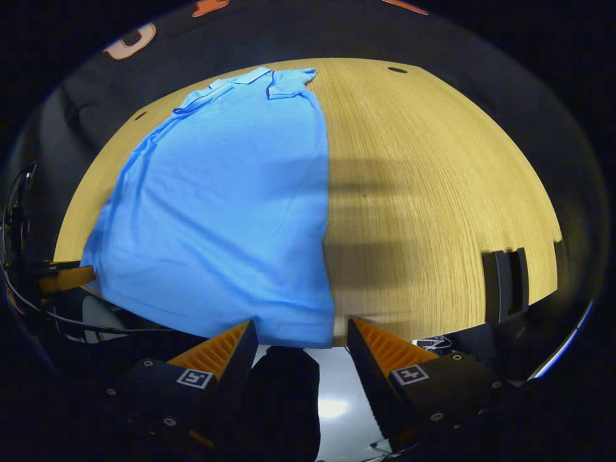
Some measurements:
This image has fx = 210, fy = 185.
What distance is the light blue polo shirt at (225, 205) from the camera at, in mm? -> approximately 185 millimeters
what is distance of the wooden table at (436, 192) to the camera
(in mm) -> approximately 171 millimeters
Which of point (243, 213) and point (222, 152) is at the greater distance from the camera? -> point (222, 152)
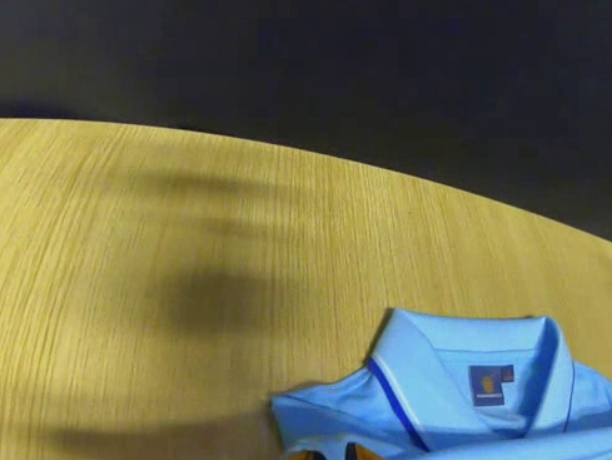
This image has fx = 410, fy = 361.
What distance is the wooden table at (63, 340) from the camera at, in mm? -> approximately 182 millimeters
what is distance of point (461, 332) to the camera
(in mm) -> approximately 250 millimeters
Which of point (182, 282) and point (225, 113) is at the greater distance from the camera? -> point (225, 113)
